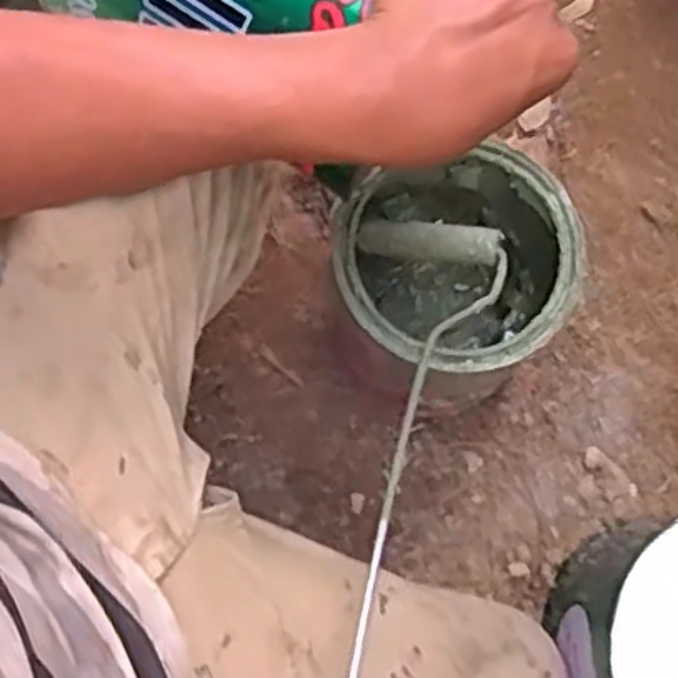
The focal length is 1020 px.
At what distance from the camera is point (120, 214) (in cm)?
54.5

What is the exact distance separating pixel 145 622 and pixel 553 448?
0.432 m

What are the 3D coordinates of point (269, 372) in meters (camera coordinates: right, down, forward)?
(-0.057, 0.026, 0.833)

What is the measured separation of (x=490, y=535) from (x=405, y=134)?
1.566 feet

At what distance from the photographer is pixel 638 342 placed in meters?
0.856

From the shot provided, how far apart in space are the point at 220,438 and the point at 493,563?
235 mm

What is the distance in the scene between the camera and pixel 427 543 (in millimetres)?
818

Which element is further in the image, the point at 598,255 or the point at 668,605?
the point at 598,255

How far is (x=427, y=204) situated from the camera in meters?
0.765

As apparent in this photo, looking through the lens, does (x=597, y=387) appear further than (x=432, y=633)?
Yes

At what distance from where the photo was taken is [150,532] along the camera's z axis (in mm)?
519

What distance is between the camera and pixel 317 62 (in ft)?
1.336

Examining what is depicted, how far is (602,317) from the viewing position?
860 mm

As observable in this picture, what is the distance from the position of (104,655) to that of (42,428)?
11.0 centimetres

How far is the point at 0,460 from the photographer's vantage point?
0.476 meters

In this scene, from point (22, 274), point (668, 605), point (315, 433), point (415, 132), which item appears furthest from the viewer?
point (315, 433)

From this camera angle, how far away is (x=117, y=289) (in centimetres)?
53.8

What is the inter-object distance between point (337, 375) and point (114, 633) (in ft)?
1.243

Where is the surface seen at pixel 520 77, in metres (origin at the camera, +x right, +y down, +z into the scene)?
(0.078, -0.112, 0.429)

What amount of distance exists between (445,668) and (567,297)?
9.53 inches

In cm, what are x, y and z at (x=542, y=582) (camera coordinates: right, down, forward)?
(15.6, 18.6, 80.6)

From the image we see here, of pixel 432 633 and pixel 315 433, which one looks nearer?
pixel 432 633

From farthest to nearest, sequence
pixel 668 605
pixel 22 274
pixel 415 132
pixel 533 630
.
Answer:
pixel 533 630 → pixel 668 605 → pixel 22 274 → pixel 415 132
